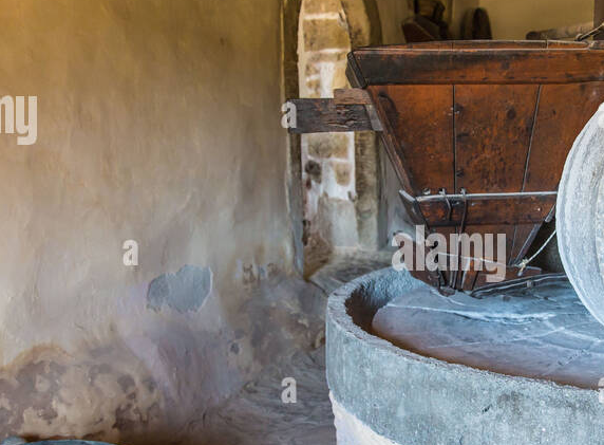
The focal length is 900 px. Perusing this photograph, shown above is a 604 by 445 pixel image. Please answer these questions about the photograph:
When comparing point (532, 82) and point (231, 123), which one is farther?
point (231, 123)

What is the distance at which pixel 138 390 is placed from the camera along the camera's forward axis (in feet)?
13.7

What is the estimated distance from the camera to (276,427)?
14.5ft

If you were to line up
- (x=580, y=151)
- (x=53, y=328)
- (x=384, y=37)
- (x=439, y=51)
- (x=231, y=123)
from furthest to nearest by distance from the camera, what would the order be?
(x=384, y=37) > (x=231, y=123) > (x=53, y=328) > (x=439, y=51) > (x=580, y=151)

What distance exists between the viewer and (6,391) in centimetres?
360

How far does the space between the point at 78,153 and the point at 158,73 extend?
2.27 ft

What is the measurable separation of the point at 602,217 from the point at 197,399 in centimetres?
269

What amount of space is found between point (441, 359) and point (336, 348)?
1.43ft

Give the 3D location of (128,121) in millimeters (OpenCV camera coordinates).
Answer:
(-764, -447, 4289)

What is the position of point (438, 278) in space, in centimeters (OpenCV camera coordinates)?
(53, 22, 345)

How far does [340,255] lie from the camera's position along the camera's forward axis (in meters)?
6.76

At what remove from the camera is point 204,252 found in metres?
4.83

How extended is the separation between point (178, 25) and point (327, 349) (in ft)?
6.97

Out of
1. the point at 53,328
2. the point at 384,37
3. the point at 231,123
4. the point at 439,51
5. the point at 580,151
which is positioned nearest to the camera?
the point at 580,151

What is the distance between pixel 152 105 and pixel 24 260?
1076mm

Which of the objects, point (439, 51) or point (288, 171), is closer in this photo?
point (439, 51)

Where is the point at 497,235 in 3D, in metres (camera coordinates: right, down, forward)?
(0.75, 0.05, 3.39)

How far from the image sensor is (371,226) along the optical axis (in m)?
6.84

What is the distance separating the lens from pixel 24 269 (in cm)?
372

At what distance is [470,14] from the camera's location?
8.48m

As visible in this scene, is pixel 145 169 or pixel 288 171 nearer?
pixel 145 169

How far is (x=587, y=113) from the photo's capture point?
10.7 feet

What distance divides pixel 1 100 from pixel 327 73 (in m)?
3.55
